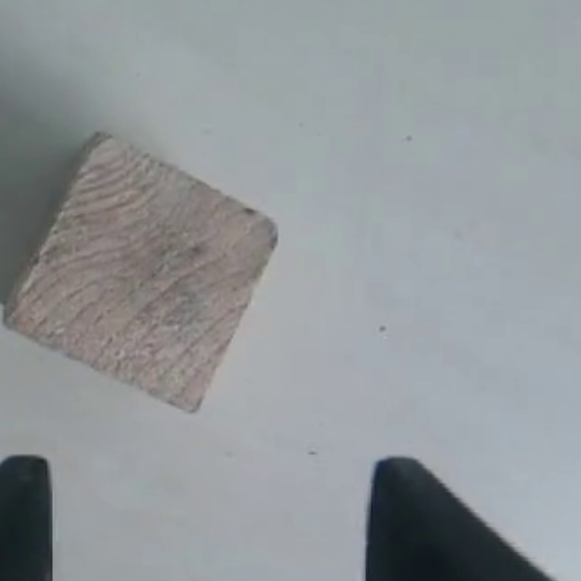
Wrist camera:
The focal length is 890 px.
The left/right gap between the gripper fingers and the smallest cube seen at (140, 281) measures 14mm to the left.
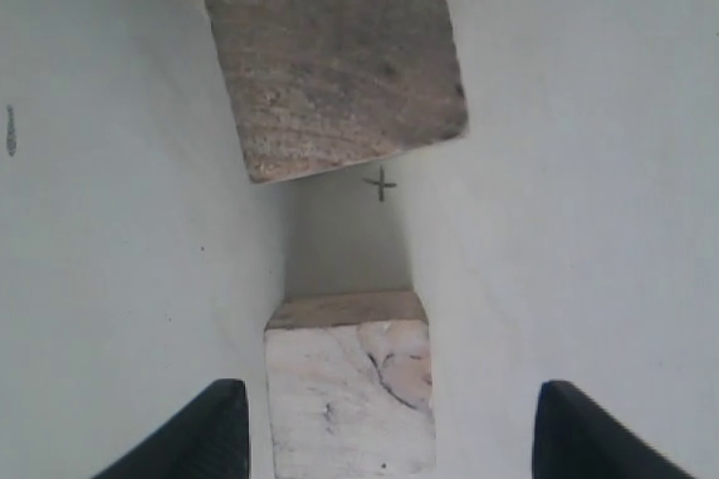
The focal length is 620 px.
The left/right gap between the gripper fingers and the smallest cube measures 9mm to the left.
